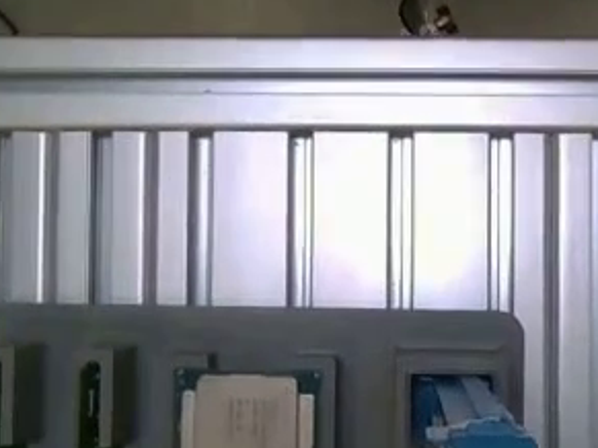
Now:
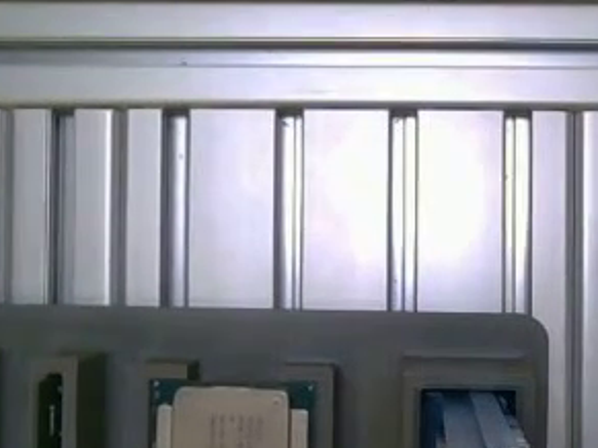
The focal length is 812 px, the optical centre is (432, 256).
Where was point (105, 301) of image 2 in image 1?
[138, 300]
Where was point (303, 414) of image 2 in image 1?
[309, 398]
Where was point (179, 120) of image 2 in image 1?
[203, 140]
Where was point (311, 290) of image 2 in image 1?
[320, 291]
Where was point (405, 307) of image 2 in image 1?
[403, 305]
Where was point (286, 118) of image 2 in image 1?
[298, 138]
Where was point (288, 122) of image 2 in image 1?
[299, 142]
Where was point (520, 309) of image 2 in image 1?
[503, 306]
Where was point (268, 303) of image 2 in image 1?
[281, 302]
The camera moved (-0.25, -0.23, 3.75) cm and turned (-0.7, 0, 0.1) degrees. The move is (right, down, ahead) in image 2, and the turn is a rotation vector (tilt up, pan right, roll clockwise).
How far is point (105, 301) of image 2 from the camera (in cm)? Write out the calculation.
Same point in image 1: (138, 300)
Lens distortion: small
Corrected for the turn = (138, 300) rotated by (0.7, 0, -0.1) degrees = (138, 291)
Shift in x = 138 - 105 = 33 px
Pixels from centre = 138 - 432 = -294 px
Depth = (focal length * move right - pixels from centre * move ahead) / shift = (812 * (-0.25) - (-294) * 3.75) / 33 = (-203 - (-1102.5)) / 33 = 899.5 / 33 = 27.3 cm
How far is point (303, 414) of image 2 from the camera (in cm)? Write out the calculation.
Same point in image 1: (309, 398)
Lens distortion: small
Corrected for the turn = (309, 398) rotated by (0.7, 0, -0.1) degrees = (309, 388)
Shift in y = 388 - 414 = -26 px
Pixels from centre = 388 - 256 = 132 px
Depth = (focal length * move down - pixels from centre * move ahead) / shift = (812 * (-0.23) - 132 * 3.75) / (-26) = (-186.76 - 495) / (-26) = -681.76 / (-26) = 26.2 cm
